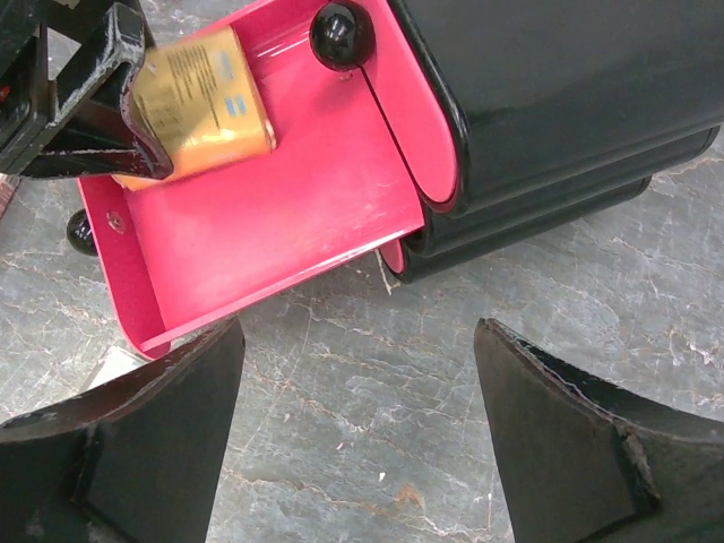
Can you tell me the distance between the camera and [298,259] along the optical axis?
296 millimetres

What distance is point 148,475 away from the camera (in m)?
0.08

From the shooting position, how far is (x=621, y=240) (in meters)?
0.38

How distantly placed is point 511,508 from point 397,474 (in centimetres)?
21.9

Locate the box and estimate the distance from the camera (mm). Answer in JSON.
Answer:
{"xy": [588, 91], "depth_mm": 195}

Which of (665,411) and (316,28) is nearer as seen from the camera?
(665,411)

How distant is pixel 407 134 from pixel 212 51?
14.0cm

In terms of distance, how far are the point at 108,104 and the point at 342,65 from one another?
0.336 ft

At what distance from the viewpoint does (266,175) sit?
308 mm

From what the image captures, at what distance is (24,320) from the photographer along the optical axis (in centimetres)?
32.1

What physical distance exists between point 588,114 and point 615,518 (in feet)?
0.57

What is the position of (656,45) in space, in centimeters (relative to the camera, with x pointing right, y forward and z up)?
(12.3, 20.1, 9.4)

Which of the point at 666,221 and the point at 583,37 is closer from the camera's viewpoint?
the point at 583,37

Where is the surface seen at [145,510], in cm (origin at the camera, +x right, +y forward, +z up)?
(-3.7, 8.3, -4.1)

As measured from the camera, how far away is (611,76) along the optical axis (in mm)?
197

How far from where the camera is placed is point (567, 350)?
1.159 ft

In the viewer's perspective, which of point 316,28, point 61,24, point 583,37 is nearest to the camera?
point 583,37

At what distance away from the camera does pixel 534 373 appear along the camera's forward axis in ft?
0.32
